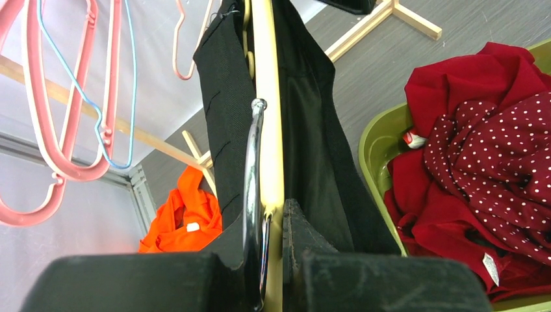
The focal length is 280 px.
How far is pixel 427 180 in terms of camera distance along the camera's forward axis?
1.400 ft

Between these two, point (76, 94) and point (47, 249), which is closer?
point (76, 94)

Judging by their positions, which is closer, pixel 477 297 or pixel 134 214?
pixel 477 297

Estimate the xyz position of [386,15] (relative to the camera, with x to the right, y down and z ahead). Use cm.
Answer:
(26.4, -33.7, 65.9)

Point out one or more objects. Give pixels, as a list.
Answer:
- skirt [318,149]
- hanger [267,97]

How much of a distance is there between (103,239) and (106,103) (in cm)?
45.1

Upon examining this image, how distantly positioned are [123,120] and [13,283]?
319 mm

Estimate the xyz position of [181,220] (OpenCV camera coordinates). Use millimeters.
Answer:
(-223, 148, 668)

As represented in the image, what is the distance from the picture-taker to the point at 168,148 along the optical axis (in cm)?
59.3

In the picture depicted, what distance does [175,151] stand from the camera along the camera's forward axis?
0.611 m

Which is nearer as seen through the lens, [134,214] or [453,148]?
[453,148]

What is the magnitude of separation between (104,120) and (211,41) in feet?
0.653

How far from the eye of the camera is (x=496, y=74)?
36.4 cm

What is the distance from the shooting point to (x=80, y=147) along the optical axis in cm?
73.4

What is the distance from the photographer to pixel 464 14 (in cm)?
59.2

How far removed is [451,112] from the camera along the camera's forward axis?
0.402m

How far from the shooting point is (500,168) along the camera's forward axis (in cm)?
33.9

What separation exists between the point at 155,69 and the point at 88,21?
20.3 cm
